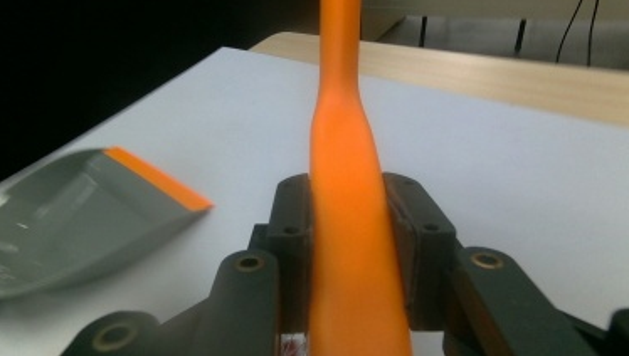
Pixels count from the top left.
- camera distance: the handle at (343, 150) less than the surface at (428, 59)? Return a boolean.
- True
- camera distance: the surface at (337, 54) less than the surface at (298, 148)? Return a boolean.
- True
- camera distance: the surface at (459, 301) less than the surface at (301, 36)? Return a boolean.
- True
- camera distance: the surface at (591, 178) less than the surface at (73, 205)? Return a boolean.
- True
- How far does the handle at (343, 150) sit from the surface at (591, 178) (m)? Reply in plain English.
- Best guess: 0.191 m.
